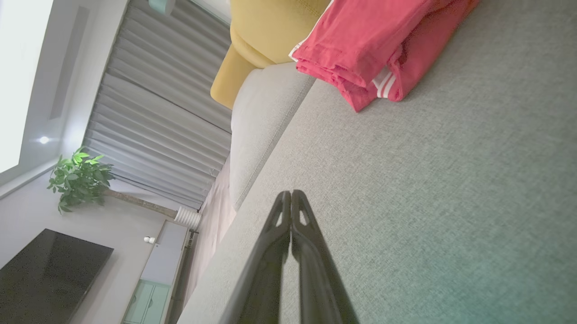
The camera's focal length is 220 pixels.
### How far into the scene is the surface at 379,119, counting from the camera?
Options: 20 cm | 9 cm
20 cm

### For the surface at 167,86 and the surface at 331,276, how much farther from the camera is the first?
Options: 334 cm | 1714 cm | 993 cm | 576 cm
334 cm

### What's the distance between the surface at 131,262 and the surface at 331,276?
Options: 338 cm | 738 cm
338 cm

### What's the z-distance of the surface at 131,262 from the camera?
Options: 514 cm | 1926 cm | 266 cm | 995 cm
266 cm

